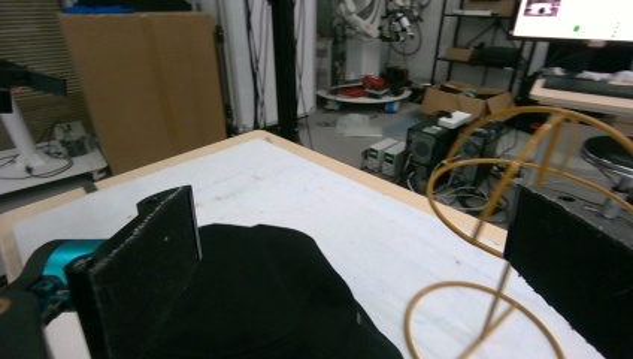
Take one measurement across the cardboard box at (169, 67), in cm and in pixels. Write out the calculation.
Physical span ≈ 73.7 cm
Endpoints: (85, 95), (216, 53)
Span in the image = √((216 − 85)² + (95 − 53)²) = 138 px
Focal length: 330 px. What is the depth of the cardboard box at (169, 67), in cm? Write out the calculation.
Distance from the camera = focal length × physical span ÷ span in the image = 330 × 73.7 ÷ 138 = 176.2 cm
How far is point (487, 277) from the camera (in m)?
0.419
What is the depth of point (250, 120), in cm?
226.4
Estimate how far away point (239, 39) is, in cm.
197.7
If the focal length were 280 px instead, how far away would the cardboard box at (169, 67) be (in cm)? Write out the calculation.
Distance from the camera = focal length × physical span ÷ span in the image = 280 × 73.7 ÷ 138 = 149.5 cm
